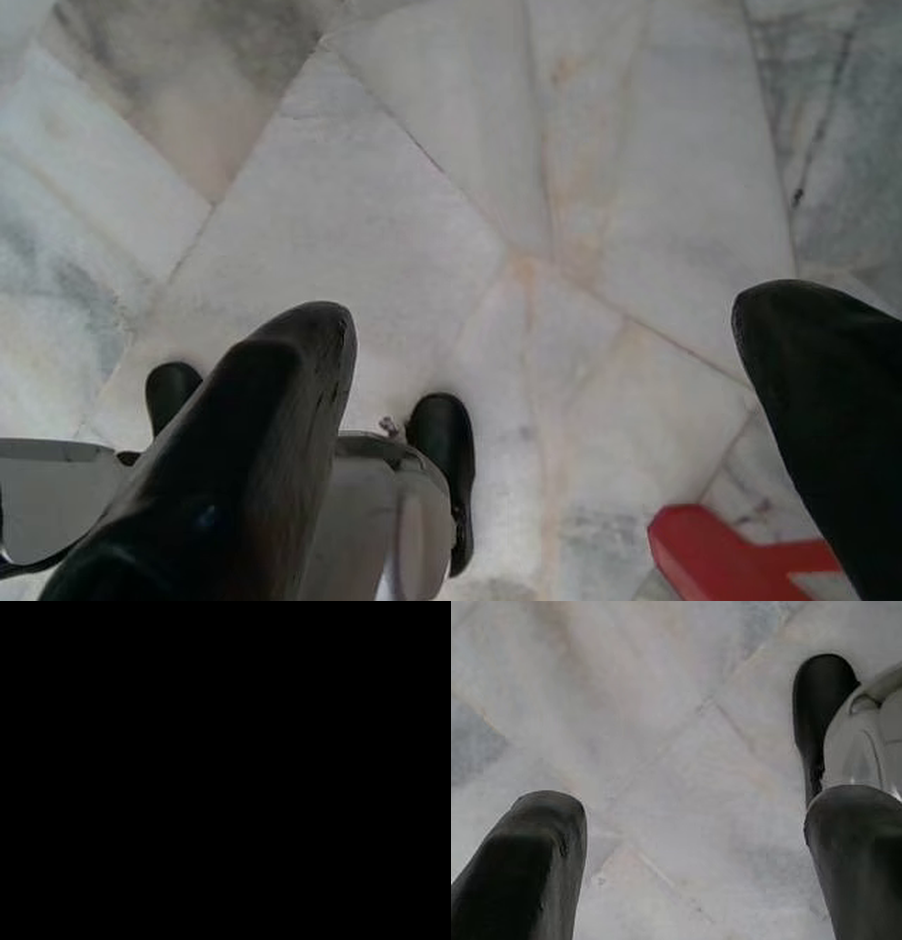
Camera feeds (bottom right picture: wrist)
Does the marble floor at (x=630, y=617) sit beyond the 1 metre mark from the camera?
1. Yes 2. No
2
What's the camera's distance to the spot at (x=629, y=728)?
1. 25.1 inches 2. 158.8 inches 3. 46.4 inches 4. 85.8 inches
1
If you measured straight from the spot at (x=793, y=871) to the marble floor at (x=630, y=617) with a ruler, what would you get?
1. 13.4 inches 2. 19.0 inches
1
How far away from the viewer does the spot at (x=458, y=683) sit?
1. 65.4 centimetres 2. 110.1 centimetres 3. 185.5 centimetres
1
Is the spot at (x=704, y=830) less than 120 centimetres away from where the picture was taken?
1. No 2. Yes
2
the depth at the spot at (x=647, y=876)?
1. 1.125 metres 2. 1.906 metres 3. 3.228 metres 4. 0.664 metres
4
